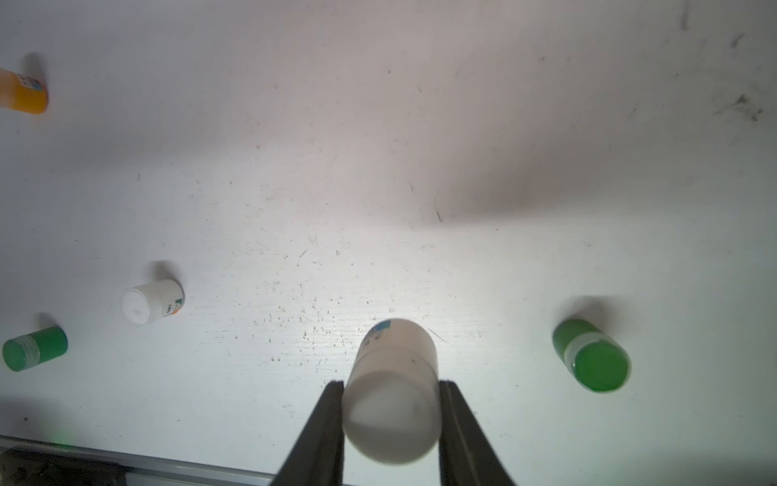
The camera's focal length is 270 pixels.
Question: Of the white holder cup at x=392, y=422 and the green paint can at x=592, y=355, which has the smaller depth?
Answer: white holder cup

Question: open gripper how much for the green paint can at x=592, y=355, in millimetres? Number only.
Answer: 31

